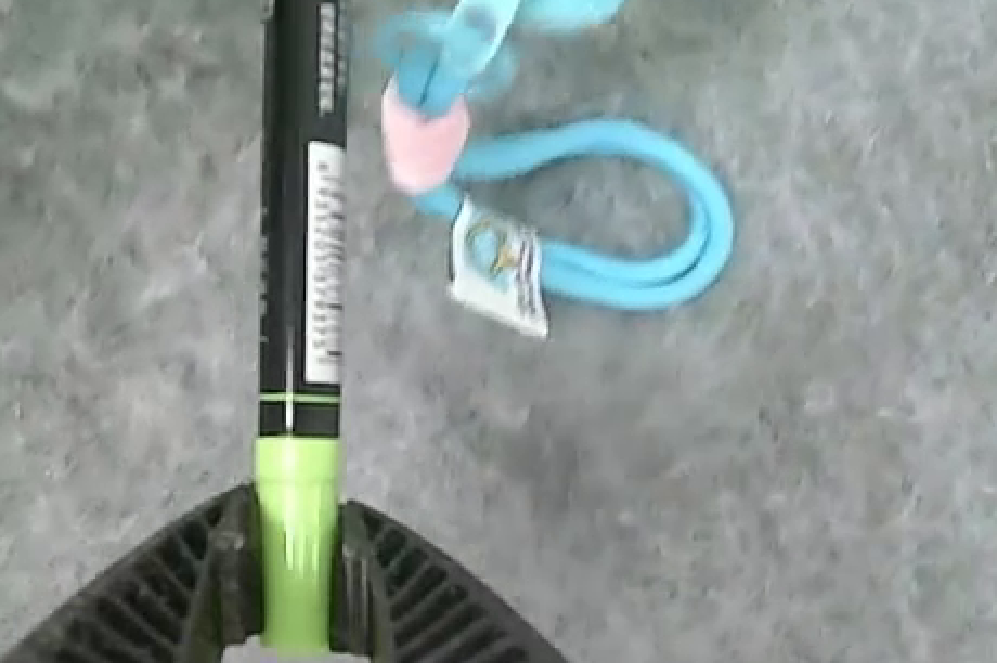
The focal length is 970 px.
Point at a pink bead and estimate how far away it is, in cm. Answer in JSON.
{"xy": [417, 154], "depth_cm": 21.5}
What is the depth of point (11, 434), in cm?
23.2
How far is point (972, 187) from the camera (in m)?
0.271
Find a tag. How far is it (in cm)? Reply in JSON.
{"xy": [493, 267], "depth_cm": 24.4}
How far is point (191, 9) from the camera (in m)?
0.235
